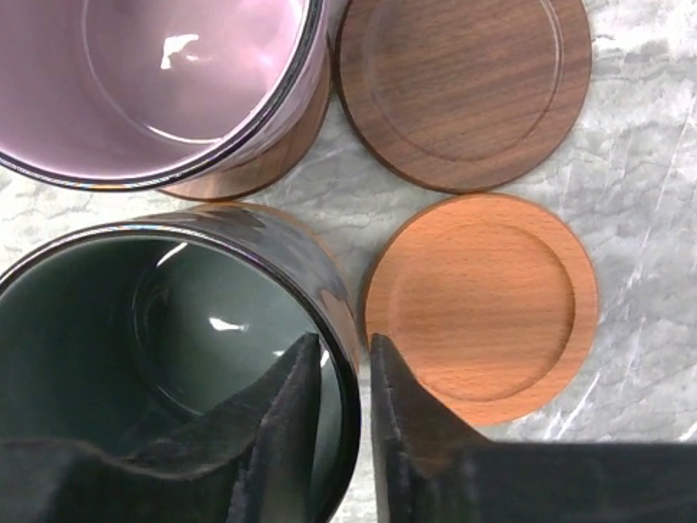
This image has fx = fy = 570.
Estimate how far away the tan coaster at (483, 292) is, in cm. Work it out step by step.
Actual span ≈ 8.9 cm
Opposite edges: (405, 224), (573, 377)
Span in pixels = √((573 - 405)² + (377 - 224)²) = 227 px
Distance from the camera = focal length × actual span / span in pixels = 570 × 8.9 / 227 = 22.3 cm
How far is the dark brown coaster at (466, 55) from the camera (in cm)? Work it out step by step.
Actual span ≈ 8.9 cm
Opposite edges: (338, 64), (591, 64)
Span in pixels = 591 - 338 = 253 px
Distance from the camera = focal length × actual span / span in pixels = 570 × 8.9 / 253 = 20.1 cm
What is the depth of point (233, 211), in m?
0.18
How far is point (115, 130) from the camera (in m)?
0.17
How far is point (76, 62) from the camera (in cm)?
17.3
